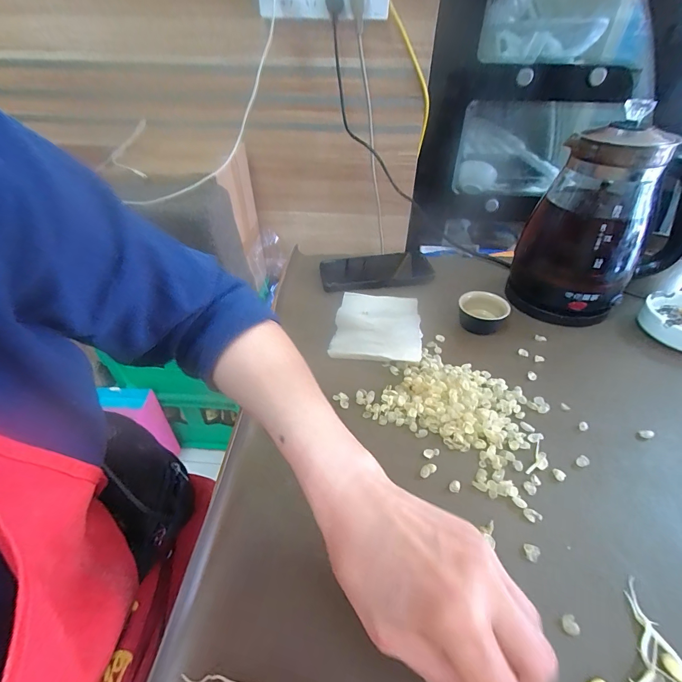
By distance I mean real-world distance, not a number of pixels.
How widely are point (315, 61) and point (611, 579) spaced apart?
2.831 feet

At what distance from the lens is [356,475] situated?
0.690ft

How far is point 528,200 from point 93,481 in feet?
3.555

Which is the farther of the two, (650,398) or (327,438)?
(650,398)

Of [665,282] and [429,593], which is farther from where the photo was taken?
[665,282]

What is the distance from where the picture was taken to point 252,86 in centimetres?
68.0

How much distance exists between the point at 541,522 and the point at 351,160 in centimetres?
80.1

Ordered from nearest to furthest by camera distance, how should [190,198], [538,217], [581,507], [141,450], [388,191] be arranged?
[581,507]
[141,450]
[538,217]
[190,198]
[388,191]

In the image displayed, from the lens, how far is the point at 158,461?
351 millimetres

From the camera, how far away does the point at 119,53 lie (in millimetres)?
714

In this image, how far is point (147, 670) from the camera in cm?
30.0

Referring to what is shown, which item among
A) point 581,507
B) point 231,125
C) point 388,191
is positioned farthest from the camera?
point 388,191

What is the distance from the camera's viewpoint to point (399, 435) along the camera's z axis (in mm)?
333

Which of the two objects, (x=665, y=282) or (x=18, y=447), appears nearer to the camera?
(x=18, y=447)

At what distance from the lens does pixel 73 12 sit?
68.0 cm

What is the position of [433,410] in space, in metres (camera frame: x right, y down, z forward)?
(0.088, 0.066, 0.342)

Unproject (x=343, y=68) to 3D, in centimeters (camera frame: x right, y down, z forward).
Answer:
(0.5, -52.7, 70.0)

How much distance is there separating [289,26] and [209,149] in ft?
0.851

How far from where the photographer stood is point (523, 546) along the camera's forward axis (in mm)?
261

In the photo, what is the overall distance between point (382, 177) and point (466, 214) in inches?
11.86

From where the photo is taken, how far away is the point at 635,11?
1.263m

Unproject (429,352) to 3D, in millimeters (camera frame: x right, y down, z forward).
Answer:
(102, 14, 416)

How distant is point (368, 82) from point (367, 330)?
580mm
